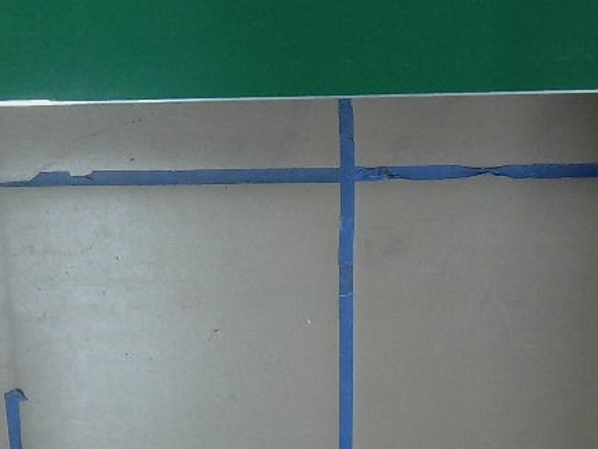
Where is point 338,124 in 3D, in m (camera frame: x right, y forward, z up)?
(0.027, 0.437, 0.068)

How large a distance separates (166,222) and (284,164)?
0.09 metres

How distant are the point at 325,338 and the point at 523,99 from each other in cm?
21.3

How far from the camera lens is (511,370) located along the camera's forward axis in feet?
1.51

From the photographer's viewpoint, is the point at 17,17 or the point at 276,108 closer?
the point at 17,17

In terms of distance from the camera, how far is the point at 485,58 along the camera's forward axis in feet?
1.18

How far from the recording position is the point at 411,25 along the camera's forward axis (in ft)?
1.18

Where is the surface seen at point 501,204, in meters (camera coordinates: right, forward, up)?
(0.140, 0.443, 0.014)

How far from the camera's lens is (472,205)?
0.44 metres

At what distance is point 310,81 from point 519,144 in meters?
0.16

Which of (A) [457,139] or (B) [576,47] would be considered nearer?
(B) [576,47]

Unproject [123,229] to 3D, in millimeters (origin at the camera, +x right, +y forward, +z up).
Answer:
(-123, 450, -4)

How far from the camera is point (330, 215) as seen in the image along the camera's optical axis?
446 millimetres

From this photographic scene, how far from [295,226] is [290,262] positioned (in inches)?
1.03

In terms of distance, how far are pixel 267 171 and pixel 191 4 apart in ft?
0.41

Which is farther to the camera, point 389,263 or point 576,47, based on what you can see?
point 389,263

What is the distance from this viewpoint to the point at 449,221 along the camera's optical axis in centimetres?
44.6

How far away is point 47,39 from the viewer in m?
0.36

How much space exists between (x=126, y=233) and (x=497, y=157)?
0.860 feet

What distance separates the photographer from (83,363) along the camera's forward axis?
0.47 m

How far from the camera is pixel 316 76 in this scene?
1.186 ft
